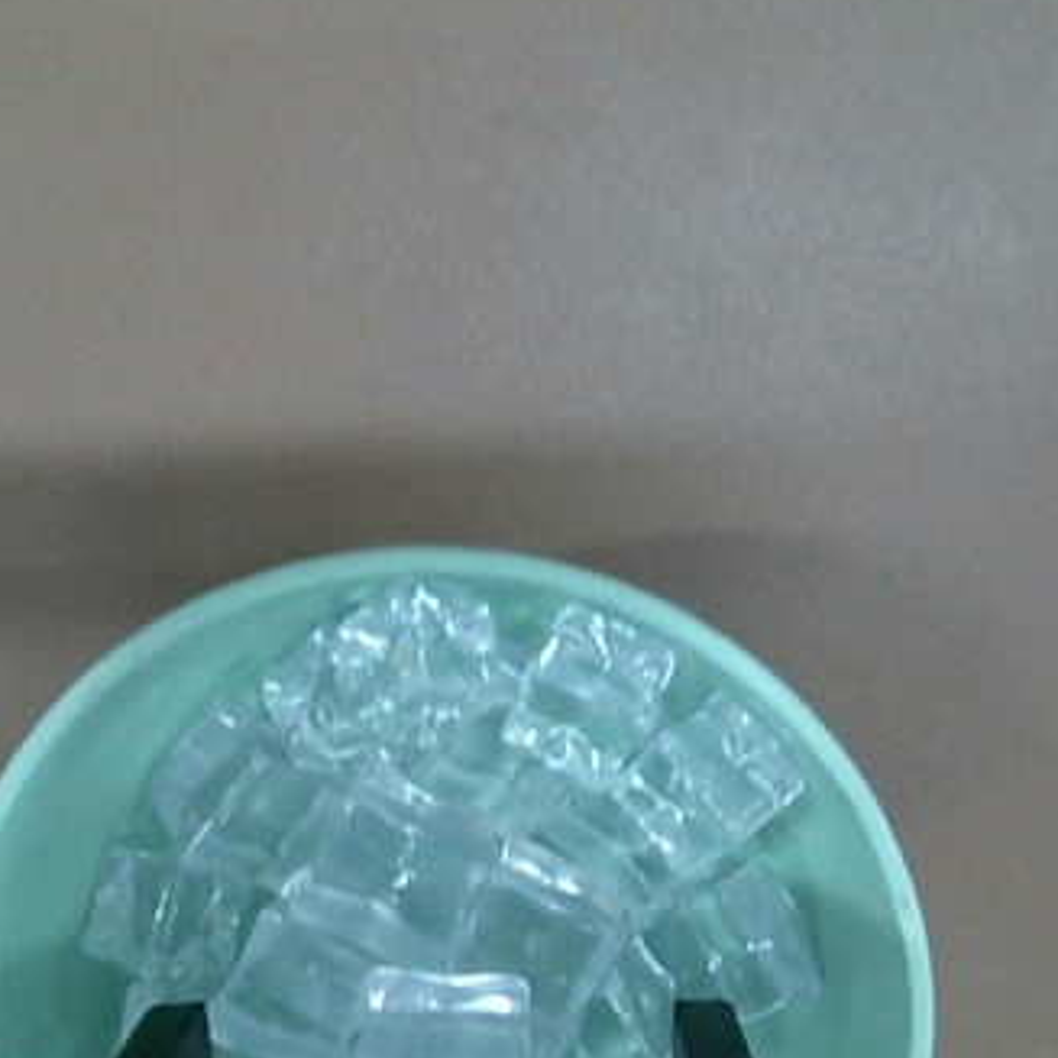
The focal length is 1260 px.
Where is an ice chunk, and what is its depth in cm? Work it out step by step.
Position in the image: (596, 681)
Edge pixels: (531, 662), (649, 729)
Span in the image = √((649 − 531)² + (729 − 662)²) = 136 px
Real span ≈ 2.1 cm
Depth = focal length × real span ÷ span in the image = 1260 × 2.1 ÷ 136 = 19.5 cm
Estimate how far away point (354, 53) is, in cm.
20.3
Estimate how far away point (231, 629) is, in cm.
17.5
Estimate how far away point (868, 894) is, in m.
0.172
